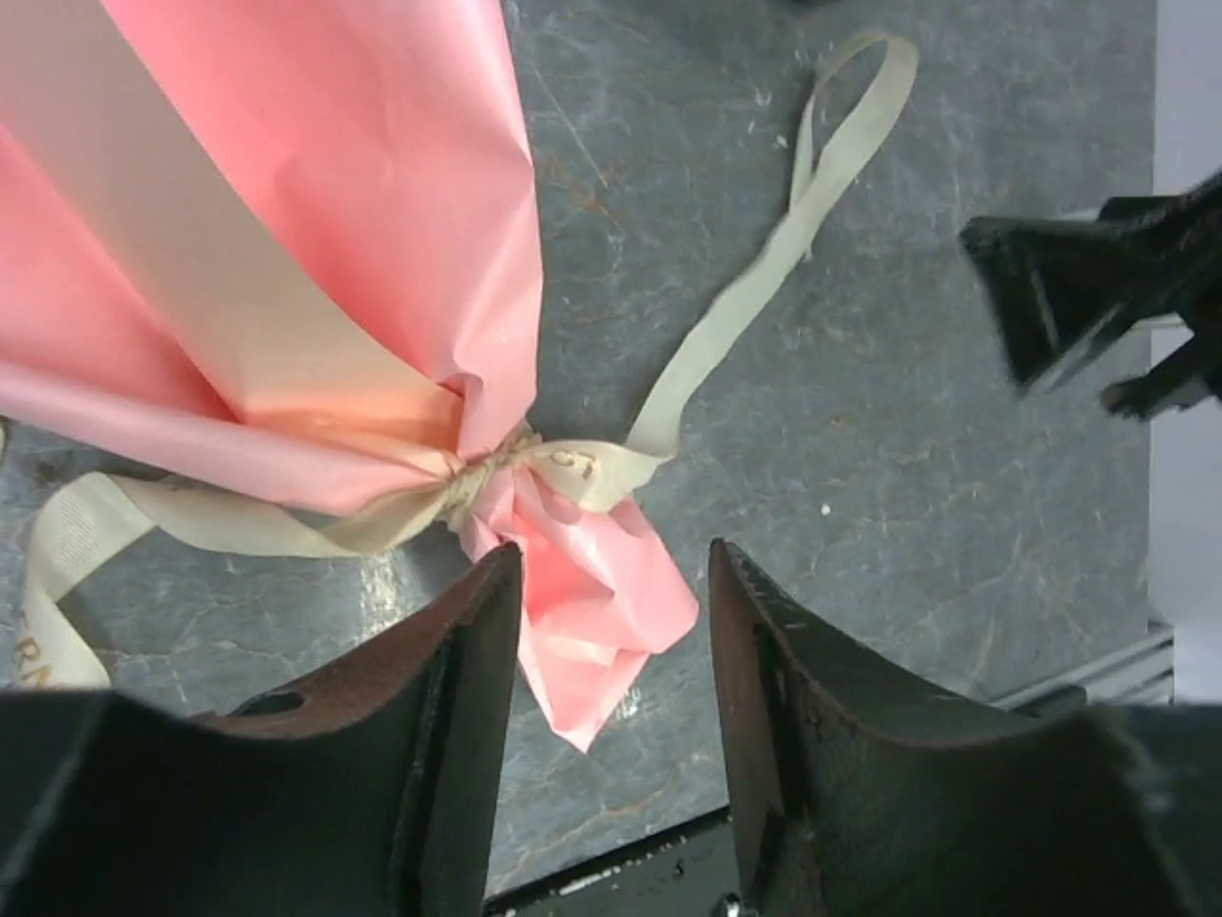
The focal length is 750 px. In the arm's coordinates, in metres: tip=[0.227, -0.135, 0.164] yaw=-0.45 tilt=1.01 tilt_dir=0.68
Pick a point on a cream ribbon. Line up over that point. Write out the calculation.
Cream ribbon: at (100, 514)
Going straight down, the gripper lands at: (434, 521)
Offset right in the image ≈ -0.086 m
Offset up in the image ≈ 0.002 m
Image right, in the arm's axes = (cos(yaw), sin(yaw)) = (cos(-0.45), sin(-0.45)) = (0.900, -0.435)
Image up, in the arm's axes = (-sin(yaw), cos(yaw)) = (0.435, 0.900)
Move = offset right · image right + offset up · image up = -0.086 · (0.900, -0.435) + 0.002 · (0.435, 0.900) = (-0.077, 0.039) m
New position = tip + move = (0.227, -0.135) + (-0.077, 0.039) = (0.150, -0.096) m
Distance to move = √((-0.077)² + 0.039²) = 0.086 m
Already lined up (within 0.02 m)? 0.086 ≥ 0.02, so no
